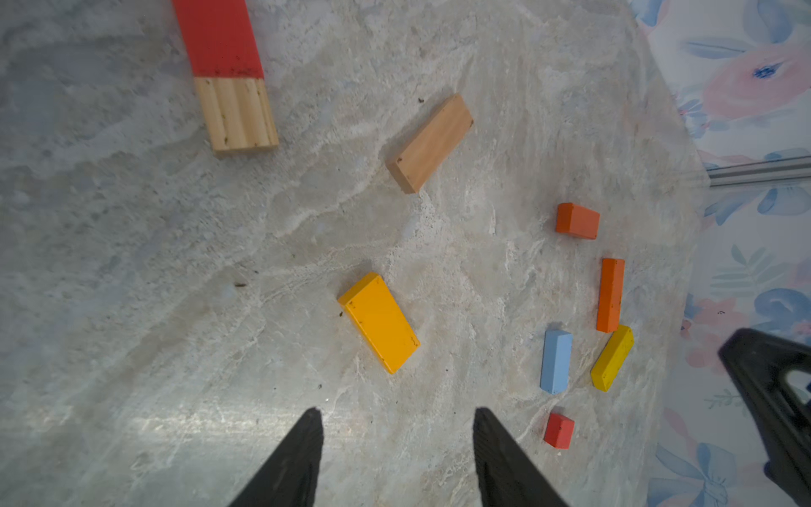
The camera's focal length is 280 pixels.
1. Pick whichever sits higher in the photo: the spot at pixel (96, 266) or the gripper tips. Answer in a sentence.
The spot at pixel (96, 266) is higher in the photo.
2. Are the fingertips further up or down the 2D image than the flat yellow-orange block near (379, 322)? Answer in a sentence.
In the 2D image, the fingertips appear further down.
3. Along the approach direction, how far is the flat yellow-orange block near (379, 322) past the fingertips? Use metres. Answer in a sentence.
Looking down the gripper's axis, the fingertips are behind the flat yellow-orange block near (379, 322) by 0.082 metres.
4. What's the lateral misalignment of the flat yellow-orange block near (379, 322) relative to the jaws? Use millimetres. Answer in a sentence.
To line the gripper up with the flat yellow-orange block near (379, 322), it needs to move 13 millimetres to the left.
